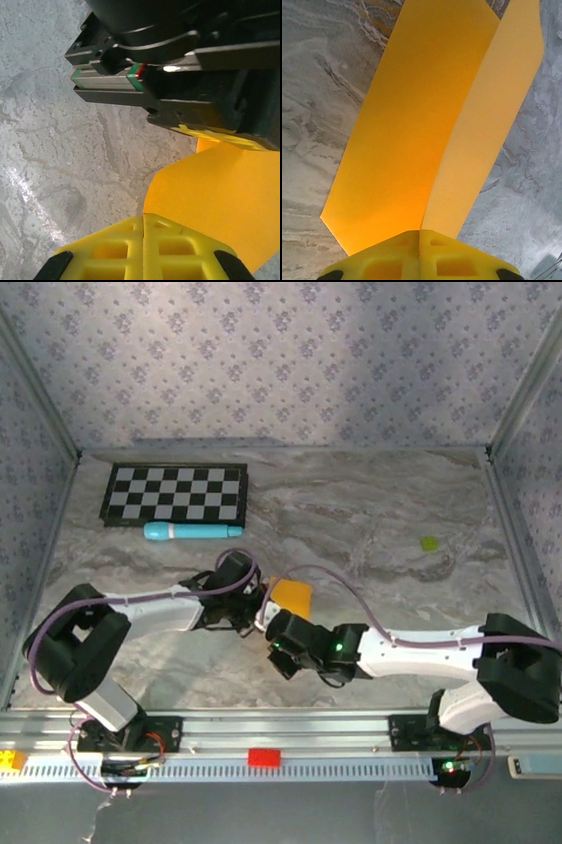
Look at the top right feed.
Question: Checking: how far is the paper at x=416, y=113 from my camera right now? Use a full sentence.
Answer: The paper at x=416, y=113 is at a depth of 0.087 m.

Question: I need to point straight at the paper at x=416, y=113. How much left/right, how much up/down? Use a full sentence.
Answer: The in-plane displacement between the gripper axis and the paper at x=416, y=113 amounts to 0.000 m left and 0.046 m up.

